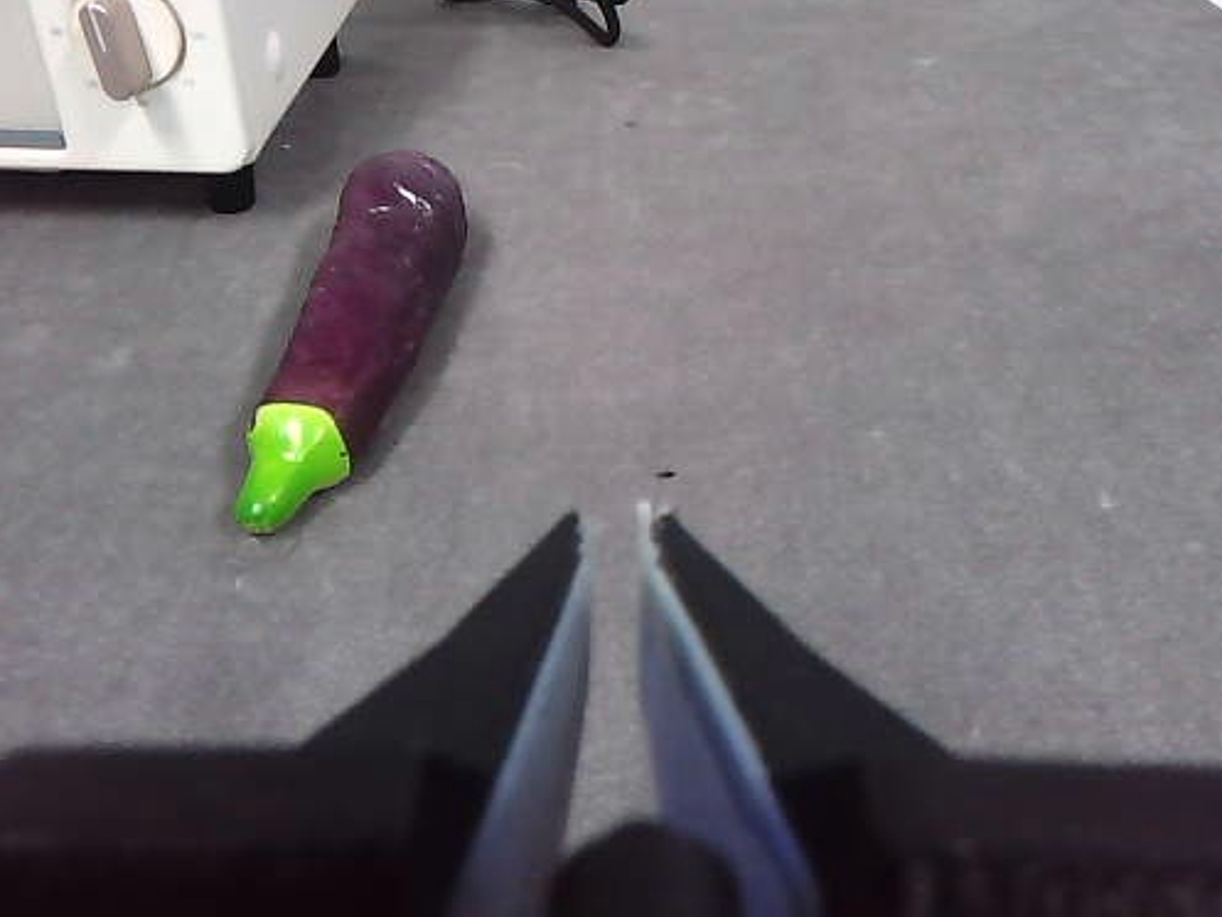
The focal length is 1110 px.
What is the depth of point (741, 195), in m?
0.457
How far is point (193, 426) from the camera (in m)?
0.323
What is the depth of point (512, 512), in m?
0.297
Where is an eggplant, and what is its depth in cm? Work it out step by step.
Location: (394, 254)
Endpoints: (295, 326), (409, 371)
Size in pixels = sqrt((409 - 295)**2 + (371 - 326)**2) = 123 px
Actual size ~ 3.5 cm
Distance from the camera = focal length * actual size / size in pixels = 1110 * 3.5 / 123 = 31.6 cm
